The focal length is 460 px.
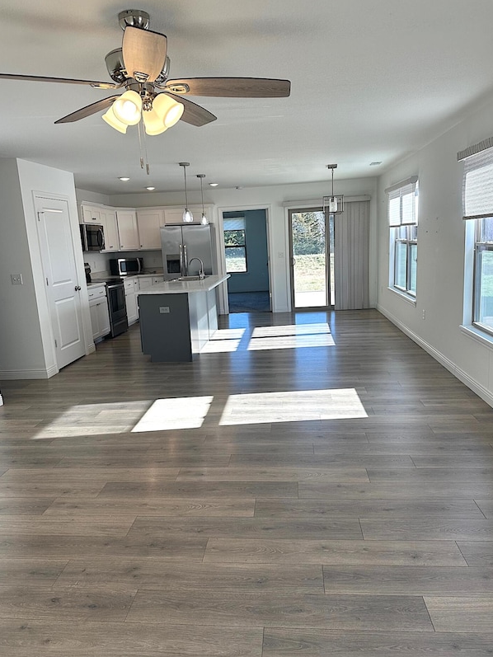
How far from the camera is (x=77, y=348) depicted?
6100 mm

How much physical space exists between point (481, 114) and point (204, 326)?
4226 mm

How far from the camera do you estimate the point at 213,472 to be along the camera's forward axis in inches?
114

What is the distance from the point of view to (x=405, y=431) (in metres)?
3.33

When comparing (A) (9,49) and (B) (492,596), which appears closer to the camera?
(B) (492,596)

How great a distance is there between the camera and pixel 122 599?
189 cm

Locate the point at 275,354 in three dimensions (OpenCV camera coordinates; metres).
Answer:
(0.37, 0.33, 5.82)

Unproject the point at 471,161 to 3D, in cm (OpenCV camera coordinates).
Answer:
(198, -147, 402)

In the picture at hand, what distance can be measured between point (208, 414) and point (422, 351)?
9.87 ft

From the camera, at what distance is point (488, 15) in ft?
7.06

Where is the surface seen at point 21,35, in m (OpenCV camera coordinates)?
(-1.05, -1.36, 2.13)

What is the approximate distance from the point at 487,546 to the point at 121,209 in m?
7.82

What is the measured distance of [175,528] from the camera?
2.35m

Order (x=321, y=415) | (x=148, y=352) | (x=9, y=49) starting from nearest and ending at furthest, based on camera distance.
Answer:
(x=9, y=49)
(x=321, y=415)
(x=148, y=352)

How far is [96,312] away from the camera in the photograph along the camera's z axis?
6.90m

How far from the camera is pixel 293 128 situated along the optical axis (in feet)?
13.7

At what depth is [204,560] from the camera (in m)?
2.10

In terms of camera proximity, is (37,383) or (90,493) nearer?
(90,493)

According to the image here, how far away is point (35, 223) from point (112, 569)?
168 inches

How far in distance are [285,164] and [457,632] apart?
5707mm

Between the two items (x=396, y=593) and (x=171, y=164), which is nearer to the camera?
(x=396, y=593)

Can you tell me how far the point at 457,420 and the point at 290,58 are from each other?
9.09 feet

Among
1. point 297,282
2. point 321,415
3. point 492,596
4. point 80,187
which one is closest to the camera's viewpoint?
point 492,596
